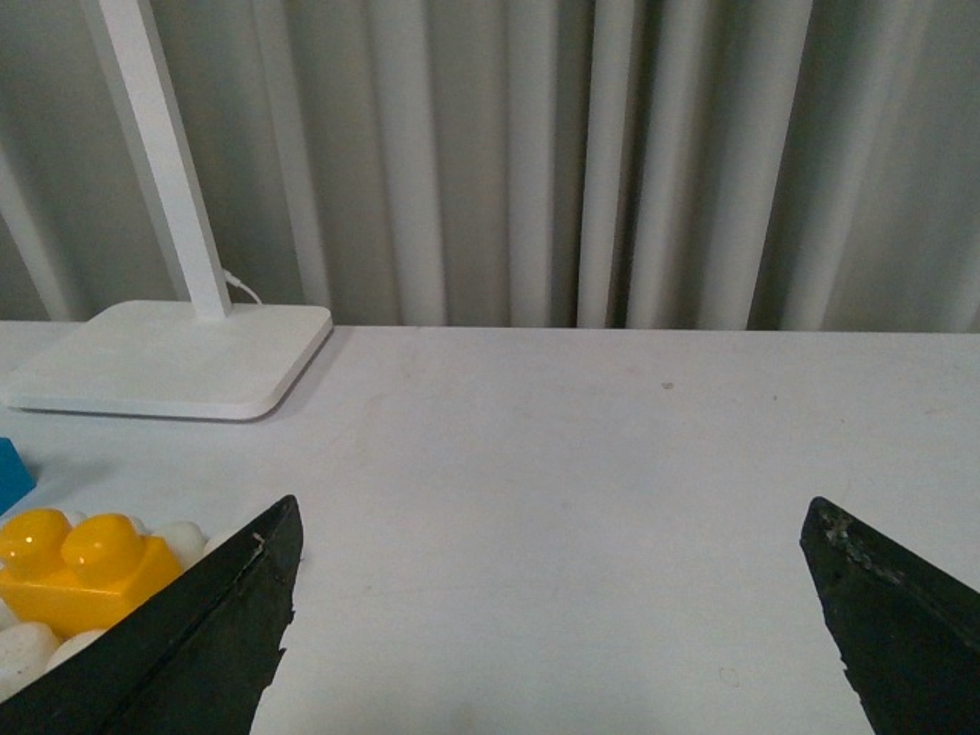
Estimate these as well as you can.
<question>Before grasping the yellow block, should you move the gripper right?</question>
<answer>nope</answer>
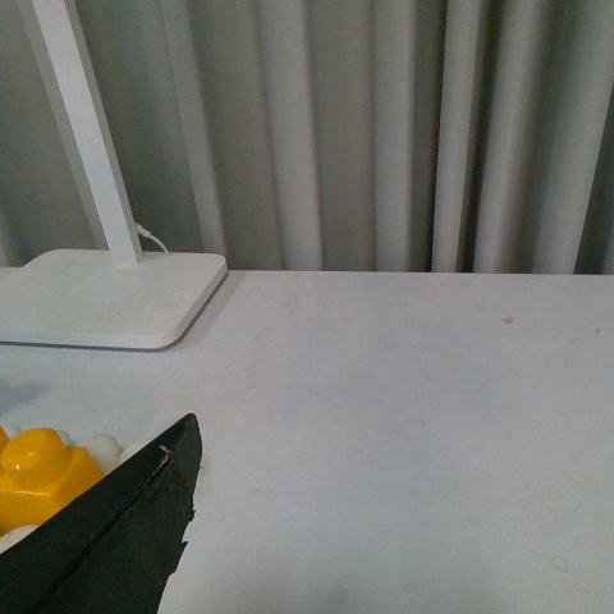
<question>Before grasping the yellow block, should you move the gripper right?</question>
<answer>nope</answer>
